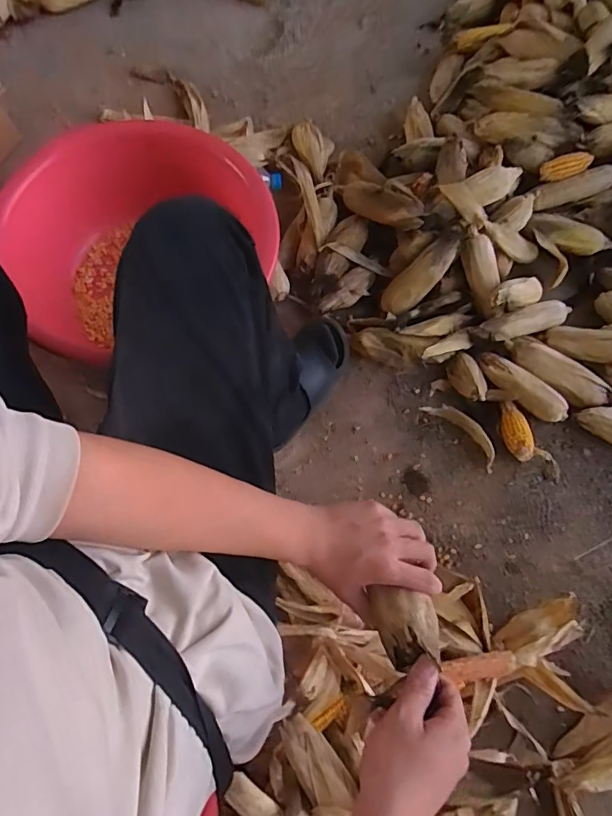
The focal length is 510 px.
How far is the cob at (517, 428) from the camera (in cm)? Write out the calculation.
Endpoints: (504, 401), (527, 461)
Physical size ~ 12.3 cm
Apparent size = sqrt((527 - 504)**2 + (461 - 401)**2) = 64 px
Distance = focal length * physical size / apparent size = 510 * 12.3 / 64 = 98.0 cm
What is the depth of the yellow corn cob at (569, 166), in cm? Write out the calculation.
Endpoints: (538, 175), (594, 157)
Physical size ~ 12.6 cm
Apparent size = sqrt((594 - 538)**2 + (175 - 157)**2) = 59 px
Distance = focal length * physical size / apparent size = 510 * 12.6 / 59 = 108.9 cm
